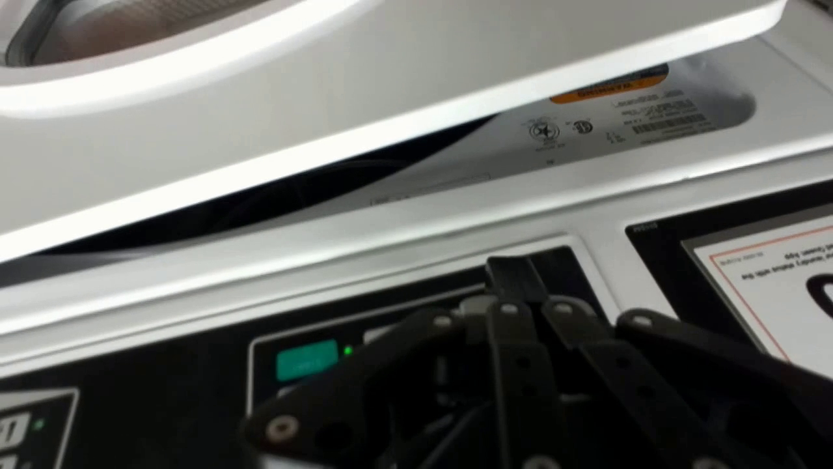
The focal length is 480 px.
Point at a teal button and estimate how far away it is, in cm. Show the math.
Location: (304, 360)
Opposite edges: (276, 368), (337, 352)
Span in pixels = sqrt((337 - 276)^2 + (368 - 352)^2) = 63 px
Physical span: about 2.4 cm
Depth = focal length * physical span / span in pixels = 480 * 2.4 / 63 = 18.3 cm
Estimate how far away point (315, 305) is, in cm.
20.2
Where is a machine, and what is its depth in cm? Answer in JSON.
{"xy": [282, 161], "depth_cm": 21.0}
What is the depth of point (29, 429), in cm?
17.8
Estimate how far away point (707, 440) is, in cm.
7.4
